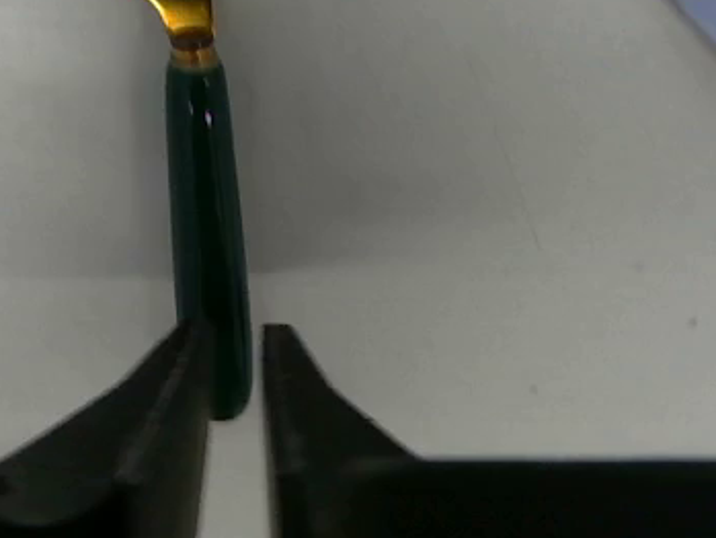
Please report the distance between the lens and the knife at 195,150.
13.8 centimetres.
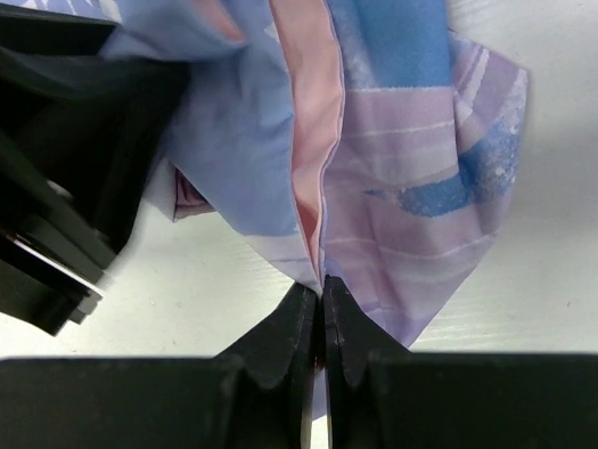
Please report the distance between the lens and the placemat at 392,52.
14.8 centimetres.
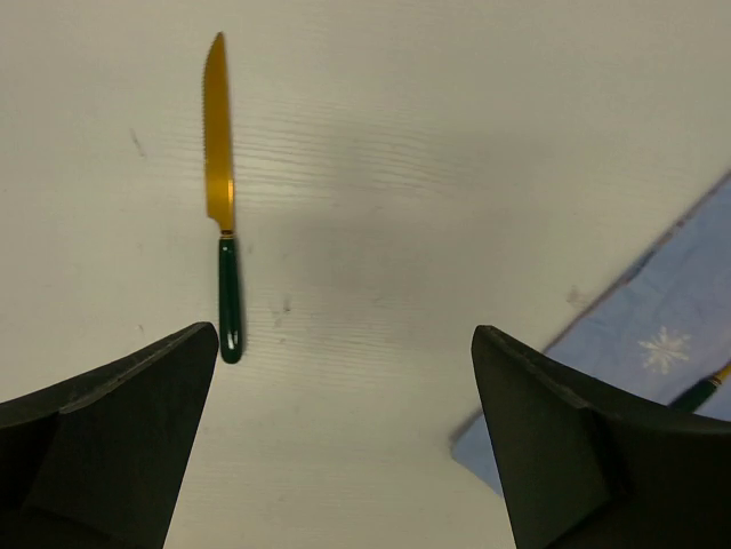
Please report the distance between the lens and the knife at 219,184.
26.5 centimetres.
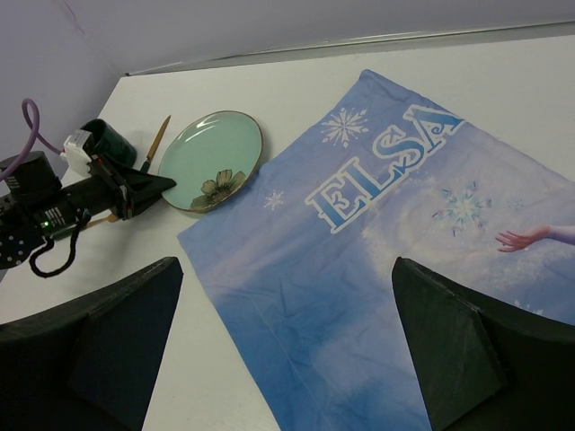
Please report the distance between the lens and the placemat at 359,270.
41.7 centimetres.
